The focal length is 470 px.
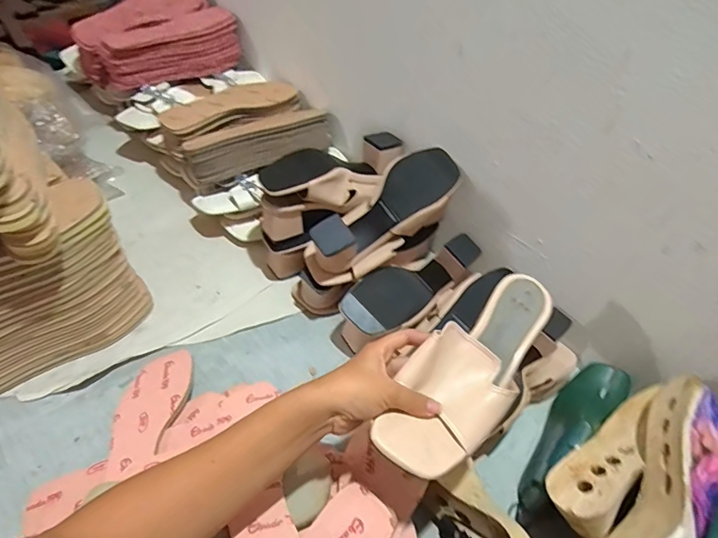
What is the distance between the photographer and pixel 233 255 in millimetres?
769

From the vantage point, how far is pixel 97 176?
0.776 metres

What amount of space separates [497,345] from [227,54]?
762mm

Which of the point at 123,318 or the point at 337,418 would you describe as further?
the point at 123,318

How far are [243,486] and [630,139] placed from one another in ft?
1.619

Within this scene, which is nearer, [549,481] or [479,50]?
[549,481]

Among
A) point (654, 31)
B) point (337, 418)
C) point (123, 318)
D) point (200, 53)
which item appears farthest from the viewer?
point (200, 53)

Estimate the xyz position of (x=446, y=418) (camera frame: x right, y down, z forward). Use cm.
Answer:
(7.7, 13.1, 41.0)

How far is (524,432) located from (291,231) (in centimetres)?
42.1

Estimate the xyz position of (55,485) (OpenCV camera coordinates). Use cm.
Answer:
(-33.5, 23.9, 51.6)

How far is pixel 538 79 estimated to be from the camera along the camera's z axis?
20.93 inches

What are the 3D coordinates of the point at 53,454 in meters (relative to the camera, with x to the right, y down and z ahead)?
(-0.361, 0.219, 0.554)

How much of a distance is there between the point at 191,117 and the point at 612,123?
61.0 cm

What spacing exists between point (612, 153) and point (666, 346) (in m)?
0.246

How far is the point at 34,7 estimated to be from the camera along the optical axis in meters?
1.126

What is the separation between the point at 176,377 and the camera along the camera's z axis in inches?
23.26

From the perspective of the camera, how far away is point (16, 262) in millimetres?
497

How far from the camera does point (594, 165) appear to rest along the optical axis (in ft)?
1.746

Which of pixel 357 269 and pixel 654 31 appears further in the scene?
pixel 357 269

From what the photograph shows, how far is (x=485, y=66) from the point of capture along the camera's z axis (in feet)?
1.906

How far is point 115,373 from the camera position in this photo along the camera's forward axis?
62.6 cm

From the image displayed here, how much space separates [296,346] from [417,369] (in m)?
0.310

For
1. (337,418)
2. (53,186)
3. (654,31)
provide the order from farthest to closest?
1. (53,186)
2. (654,31)
3. (337,418)
